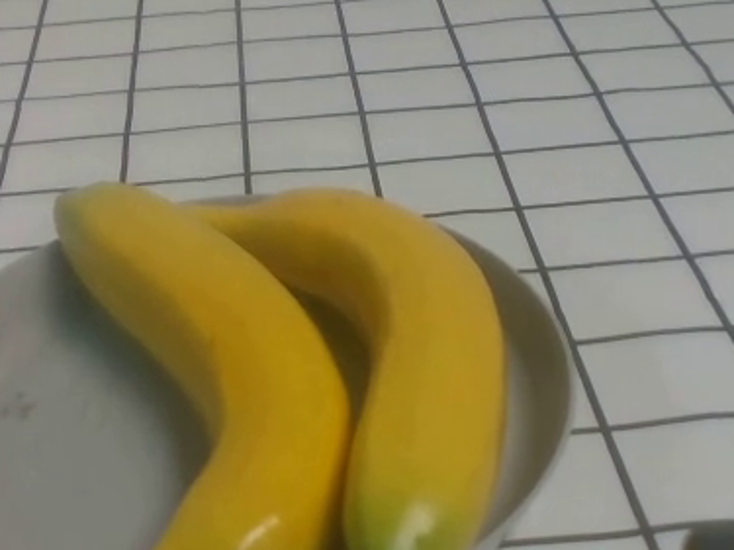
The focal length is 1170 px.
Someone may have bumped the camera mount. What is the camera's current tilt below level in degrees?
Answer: 35
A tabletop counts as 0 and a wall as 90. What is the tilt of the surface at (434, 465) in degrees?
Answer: 15
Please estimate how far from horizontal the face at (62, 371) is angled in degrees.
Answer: 1
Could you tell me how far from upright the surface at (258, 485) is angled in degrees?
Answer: 83
